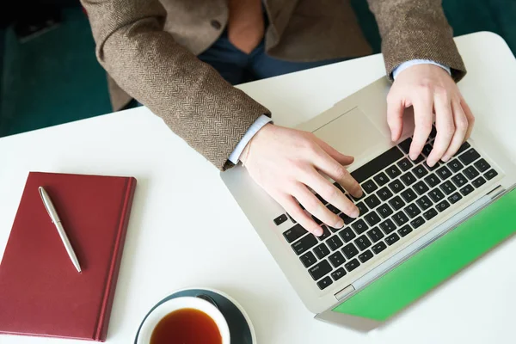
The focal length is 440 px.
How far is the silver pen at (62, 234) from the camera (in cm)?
57.9
